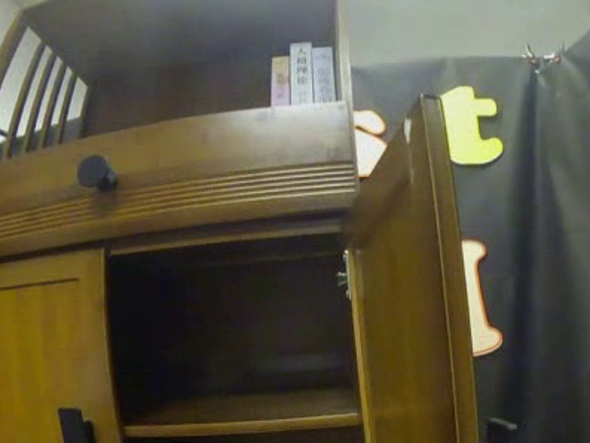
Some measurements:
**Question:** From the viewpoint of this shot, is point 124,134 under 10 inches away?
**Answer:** no

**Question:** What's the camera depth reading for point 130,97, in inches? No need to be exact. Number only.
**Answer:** 39

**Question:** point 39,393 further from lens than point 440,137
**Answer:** yes

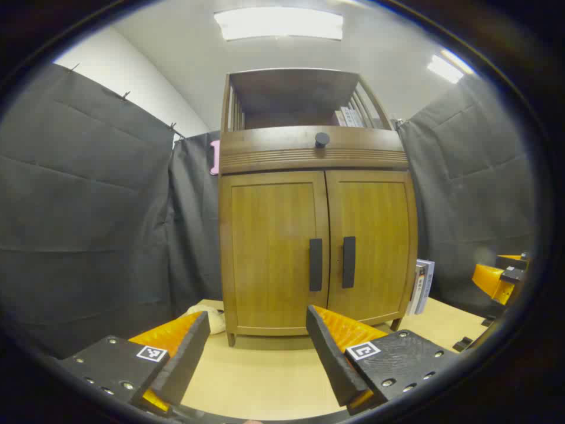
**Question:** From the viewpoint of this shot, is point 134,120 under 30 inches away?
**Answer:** no

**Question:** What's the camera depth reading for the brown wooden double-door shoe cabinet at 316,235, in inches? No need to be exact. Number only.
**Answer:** 20

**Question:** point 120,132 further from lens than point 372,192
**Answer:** yes

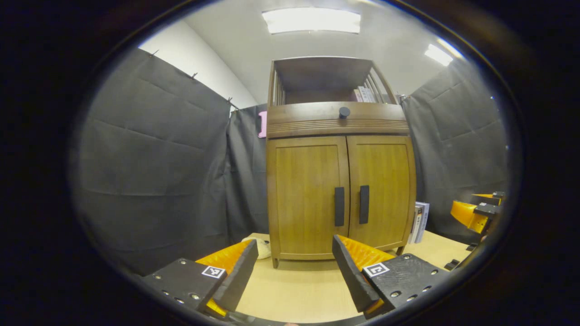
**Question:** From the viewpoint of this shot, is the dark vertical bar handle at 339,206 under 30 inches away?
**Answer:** yes

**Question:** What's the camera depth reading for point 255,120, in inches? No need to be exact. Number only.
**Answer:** 61

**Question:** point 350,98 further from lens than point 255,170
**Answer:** no

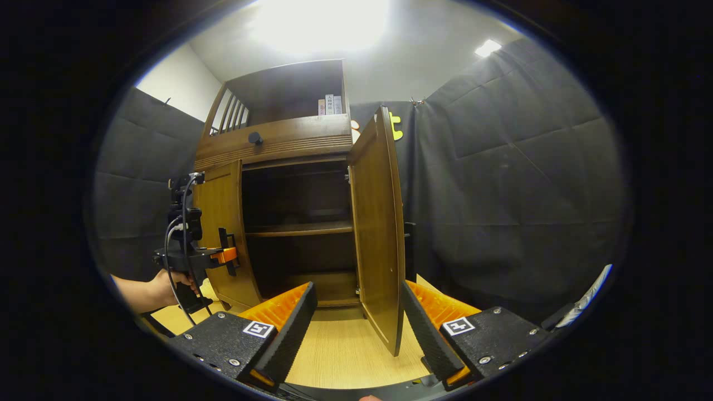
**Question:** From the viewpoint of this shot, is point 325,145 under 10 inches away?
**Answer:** no

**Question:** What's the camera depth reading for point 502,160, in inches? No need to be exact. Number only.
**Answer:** 21

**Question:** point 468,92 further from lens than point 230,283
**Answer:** yes

